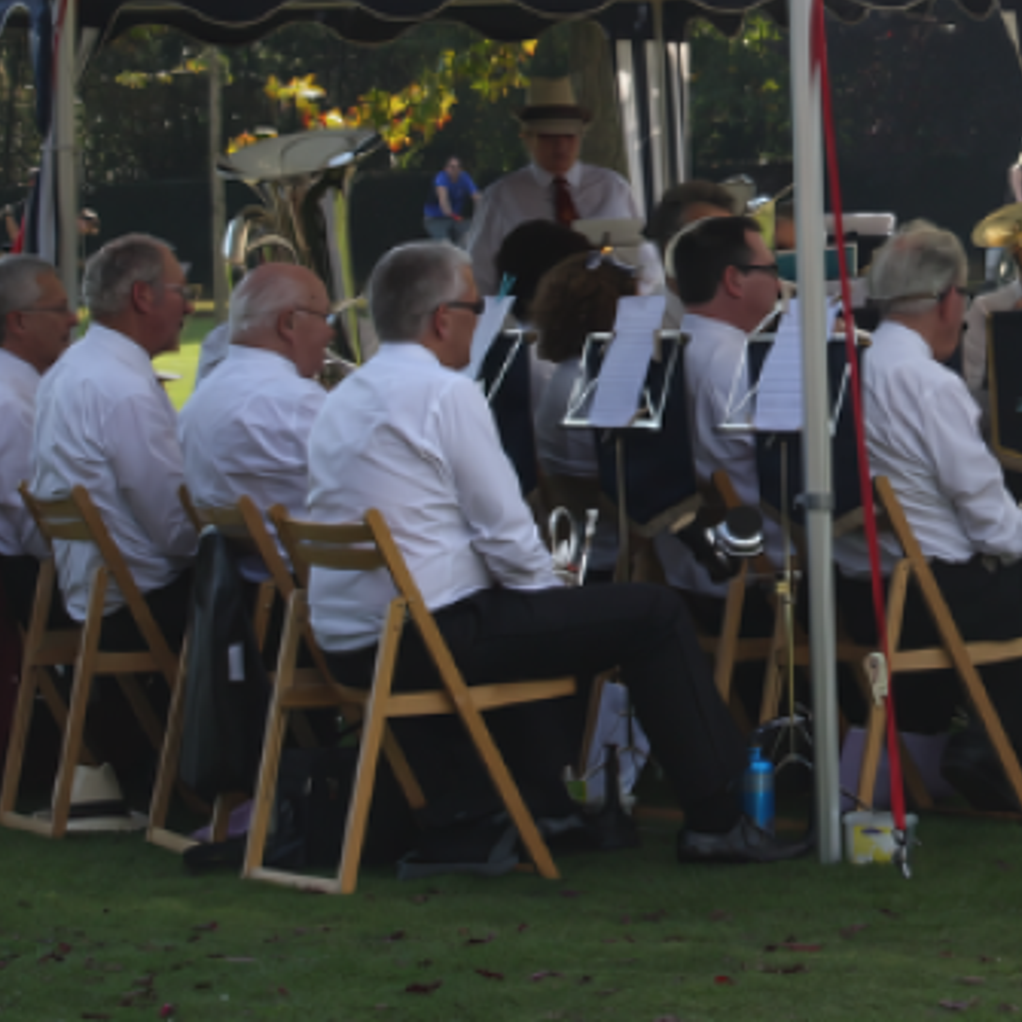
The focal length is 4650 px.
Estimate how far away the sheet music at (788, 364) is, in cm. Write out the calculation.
Opposite edges: (798, 298), (758, 431)
Real size ≈ 31.5 cm
Size in pixels = sqrt((798 - 758)^2 + (431 - 298)^2) = 139 px
Depth = focal length * real size / size in pixels = 4650 * 31.5 / 139 = 1053.8 cm
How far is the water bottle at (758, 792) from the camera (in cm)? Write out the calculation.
Opposite edges: (759, 746), (760, 829)
Real size ≈ 18.2 cm
Size in pixels = sqrt((760 - 759)^2 + (829 - 746)^2) = 83 px
Depth = focal length * real size / size in pixels = 4650 * 18.2 / 83 = 1019.6 cm
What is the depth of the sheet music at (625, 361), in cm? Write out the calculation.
Opposite edges: (643, 295), (607, 428)
Real size ≈ 33.0 cm
Size in pixels = sqrt((643 - 607)^2 + (428 - 295)^2) = 138 px
Depth = focal length * real size / size in pixels = 4650 * 33.0 / 138 = 1112.0 cm
